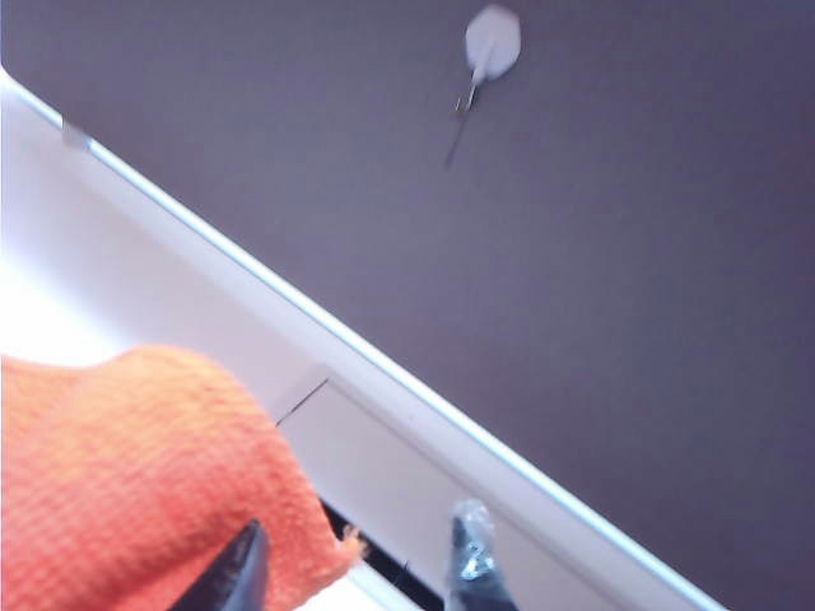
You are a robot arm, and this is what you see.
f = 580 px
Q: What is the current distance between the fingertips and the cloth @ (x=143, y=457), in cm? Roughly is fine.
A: I'd put it at 6 cm.
